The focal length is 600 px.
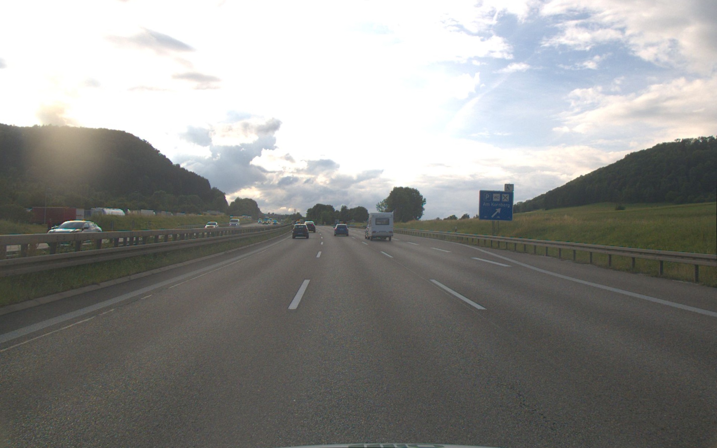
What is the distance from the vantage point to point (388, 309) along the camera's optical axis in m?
10.9

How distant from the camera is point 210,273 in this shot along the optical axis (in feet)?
62.2

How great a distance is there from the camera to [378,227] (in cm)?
5411

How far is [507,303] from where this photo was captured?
11951 mm

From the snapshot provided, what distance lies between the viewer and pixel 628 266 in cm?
2118

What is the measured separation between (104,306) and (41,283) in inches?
92.8

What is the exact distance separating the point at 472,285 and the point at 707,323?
6.33m

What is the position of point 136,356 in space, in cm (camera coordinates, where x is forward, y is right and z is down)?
(705, -266, 151)

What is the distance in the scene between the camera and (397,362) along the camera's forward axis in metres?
6.77

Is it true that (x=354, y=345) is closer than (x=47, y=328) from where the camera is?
Yes

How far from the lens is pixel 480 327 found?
913 centimetres

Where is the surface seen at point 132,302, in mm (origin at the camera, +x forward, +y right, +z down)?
(11971, -4603, 1561)

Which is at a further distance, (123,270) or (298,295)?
(123,270)

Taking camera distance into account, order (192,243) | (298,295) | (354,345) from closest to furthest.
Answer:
(354,345), (298,295), (192,243)

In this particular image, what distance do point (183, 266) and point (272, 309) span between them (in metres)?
12.1

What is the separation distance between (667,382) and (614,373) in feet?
1.67

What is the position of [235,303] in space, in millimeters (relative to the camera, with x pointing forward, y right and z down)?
(11899, -2544, 1569)

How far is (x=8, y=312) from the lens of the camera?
33.6ft

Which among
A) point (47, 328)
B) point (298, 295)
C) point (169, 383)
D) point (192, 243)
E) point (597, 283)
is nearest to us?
point (169, 383)

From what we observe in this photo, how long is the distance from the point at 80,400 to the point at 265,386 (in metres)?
1.62

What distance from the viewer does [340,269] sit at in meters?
20.7

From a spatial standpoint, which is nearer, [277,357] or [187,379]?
[187,379]

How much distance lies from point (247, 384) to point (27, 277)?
8.45 metres
